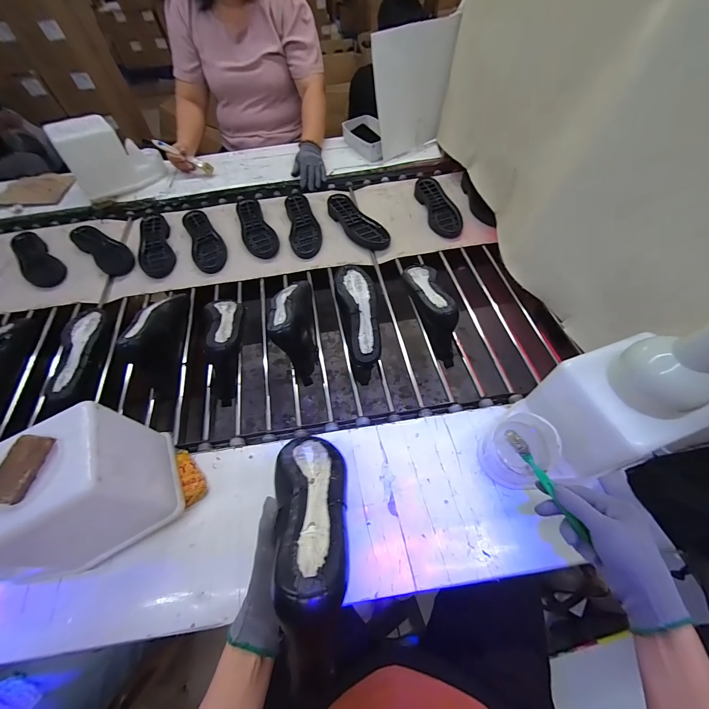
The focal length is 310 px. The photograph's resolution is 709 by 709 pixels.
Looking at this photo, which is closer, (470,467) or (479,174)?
(470,467)

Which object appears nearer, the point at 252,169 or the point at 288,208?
the point at 288,208

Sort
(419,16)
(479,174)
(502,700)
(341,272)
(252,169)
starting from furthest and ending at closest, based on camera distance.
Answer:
(419,16) → (252,169) → (479,174) → (341,272) → (502,700)

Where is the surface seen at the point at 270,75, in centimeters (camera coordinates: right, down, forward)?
(-27.6, -91.6, 102.7)

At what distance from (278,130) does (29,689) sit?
1.44 m

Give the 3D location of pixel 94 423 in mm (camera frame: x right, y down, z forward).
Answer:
(-312, 82, 375)

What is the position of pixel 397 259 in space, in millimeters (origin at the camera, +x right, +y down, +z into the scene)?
(113, -250, 820)

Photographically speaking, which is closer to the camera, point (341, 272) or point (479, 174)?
point (341, 272)

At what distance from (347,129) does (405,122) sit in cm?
21.3

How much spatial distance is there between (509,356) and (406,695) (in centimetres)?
56.3

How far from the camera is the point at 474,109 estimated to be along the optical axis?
2.700ft

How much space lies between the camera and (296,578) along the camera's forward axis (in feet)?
0.80

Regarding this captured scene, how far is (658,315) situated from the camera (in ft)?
1.53

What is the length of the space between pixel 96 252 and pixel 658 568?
1.28 metres

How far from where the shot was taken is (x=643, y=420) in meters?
0.36

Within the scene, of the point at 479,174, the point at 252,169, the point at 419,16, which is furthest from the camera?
the point at 419,16

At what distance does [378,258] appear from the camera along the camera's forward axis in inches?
32.51

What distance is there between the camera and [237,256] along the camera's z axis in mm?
856

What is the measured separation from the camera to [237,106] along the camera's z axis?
1.08m

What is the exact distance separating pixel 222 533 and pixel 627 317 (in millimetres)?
712

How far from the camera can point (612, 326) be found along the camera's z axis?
0.52 m

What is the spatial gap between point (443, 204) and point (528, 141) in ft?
0.77

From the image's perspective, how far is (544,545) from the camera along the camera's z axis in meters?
0.43
